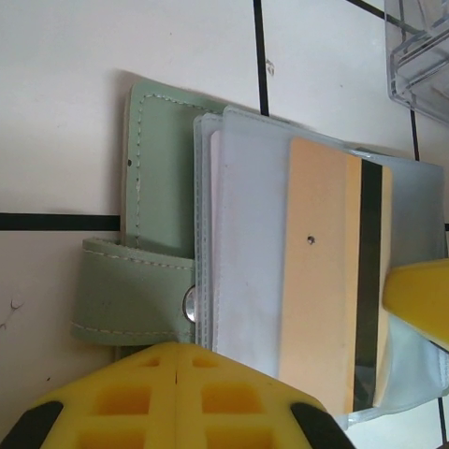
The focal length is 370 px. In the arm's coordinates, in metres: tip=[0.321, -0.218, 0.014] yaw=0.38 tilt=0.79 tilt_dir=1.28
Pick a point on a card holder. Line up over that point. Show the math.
Card holder: at (154, 169)
Where the gripper would land: (164, 357)
Error right in the image ≈ -0.006 m
Error up in the image ≈ 0.049 m
Image right, in the arm's axes = (cos(yaw), sin(yaw)) = (cos(0.38), sin(0.38)) = (0.929, 0.371)
Image up, in the arm's axes = (-sin(yaw), cos(yaw)) = (-0.371, 0.929)
Move = error right × image right + error up × image up = -0.006 × (0.929, 0.371) + 0.049 × (-0.371, 0.929) = (-0.024, 0.043) m
Goal = tip + move = (0.321, -0.218) + (-0.024, 0.043) = (0.297, -0.175) m
Length of the move = √((-0.024)² + 0.043²) = 0.049 m
Lined up already (within 0.02 m)? 0.049 ≥ 0.02, so no
